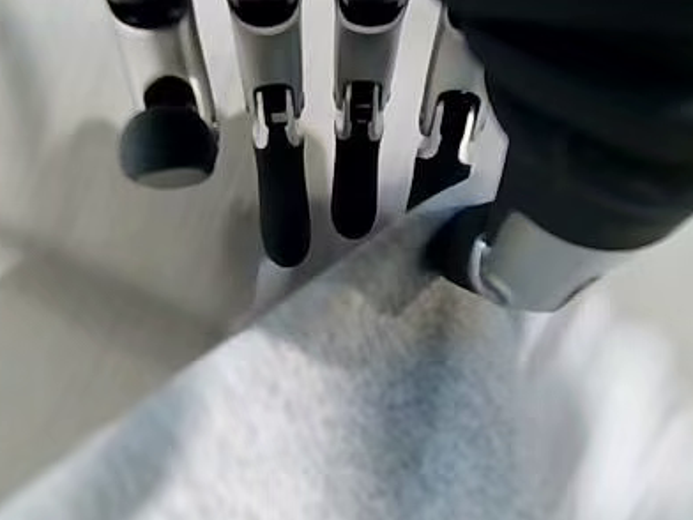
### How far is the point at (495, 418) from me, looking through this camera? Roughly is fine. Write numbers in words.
fifteen centimetres

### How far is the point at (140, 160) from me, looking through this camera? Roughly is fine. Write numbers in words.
ten centimetres

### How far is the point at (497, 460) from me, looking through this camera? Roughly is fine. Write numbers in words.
fourteen centimetres

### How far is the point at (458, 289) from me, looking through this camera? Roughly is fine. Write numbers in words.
fifteen centimetres

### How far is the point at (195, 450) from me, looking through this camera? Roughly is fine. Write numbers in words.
twelve centimetres

